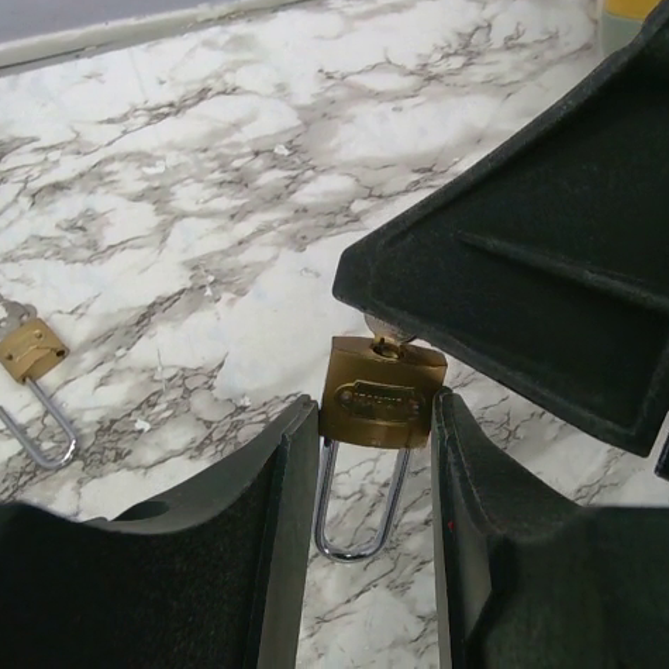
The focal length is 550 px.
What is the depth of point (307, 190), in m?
0.367
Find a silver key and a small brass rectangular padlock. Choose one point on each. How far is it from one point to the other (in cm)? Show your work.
Silver key: pixel (17, 313), depth ≈ 31.9 cm
Small brass rectangular padlock: pixel (383, 383), depth ≈ 13.9 cm
Difference across the image ≈ 22.2 cm
Depth difference = 31.9 − 13.9 = 18.0 cm
Straight-line distance = √(difference across the image² + depth difference²) = √(22.2² + 18.0²) = 28.6 cm
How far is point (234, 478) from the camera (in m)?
0.088
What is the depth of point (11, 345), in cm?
30.0
